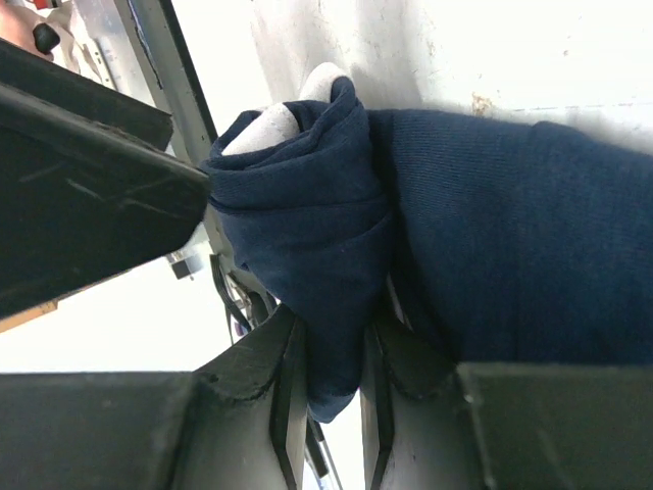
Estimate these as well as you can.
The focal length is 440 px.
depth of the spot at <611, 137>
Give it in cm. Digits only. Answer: 5.9
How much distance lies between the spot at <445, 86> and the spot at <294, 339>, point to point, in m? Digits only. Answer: 0.061
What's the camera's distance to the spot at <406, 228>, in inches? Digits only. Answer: 4.0
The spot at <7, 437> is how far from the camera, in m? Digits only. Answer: 0.031
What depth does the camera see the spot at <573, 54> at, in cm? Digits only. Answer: 5.9
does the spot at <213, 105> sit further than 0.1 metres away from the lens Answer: Yes.
